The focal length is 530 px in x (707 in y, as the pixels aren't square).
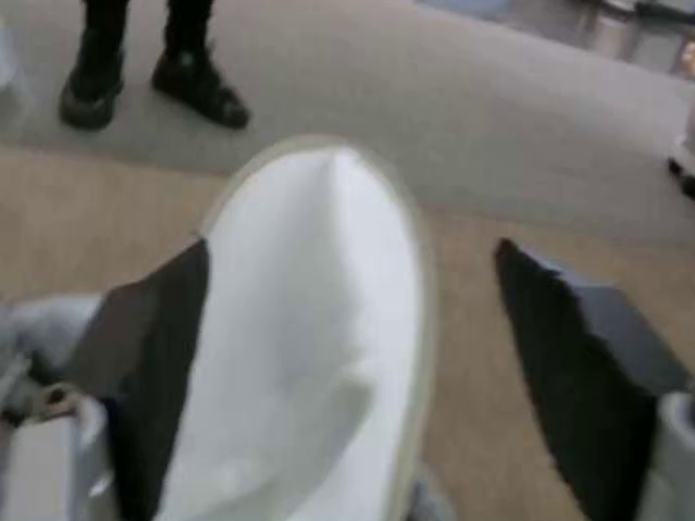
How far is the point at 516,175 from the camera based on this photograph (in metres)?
1.497

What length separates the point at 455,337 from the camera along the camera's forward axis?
881 millimetres

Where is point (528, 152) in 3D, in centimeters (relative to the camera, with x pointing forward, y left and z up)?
(167.7, -56.2, 25.2)

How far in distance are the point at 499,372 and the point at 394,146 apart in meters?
0.709

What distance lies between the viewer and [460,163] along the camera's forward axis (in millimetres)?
1466

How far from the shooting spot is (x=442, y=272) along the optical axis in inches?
40.21

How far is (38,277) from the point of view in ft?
2.380

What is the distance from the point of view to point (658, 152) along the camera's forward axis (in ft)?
6.700

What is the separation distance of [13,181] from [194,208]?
0.311m

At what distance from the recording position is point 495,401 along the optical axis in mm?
792

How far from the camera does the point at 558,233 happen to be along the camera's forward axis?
1290mm

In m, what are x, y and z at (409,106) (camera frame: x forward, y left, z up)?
(1.715, -0.196, 0.374)

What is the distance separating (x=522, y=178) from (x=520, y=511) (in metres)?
0.973

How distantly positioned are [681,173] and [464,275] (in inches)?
52.65

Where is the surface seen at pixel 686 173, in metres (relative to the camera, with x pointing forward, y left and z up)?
(1.913, -1.198, 0.230)

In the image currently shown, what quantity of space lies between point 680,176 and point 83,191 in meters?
1.904

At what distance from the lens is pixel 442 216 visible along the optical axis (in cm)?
120.4

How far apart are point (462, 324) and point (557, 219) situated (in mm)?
573
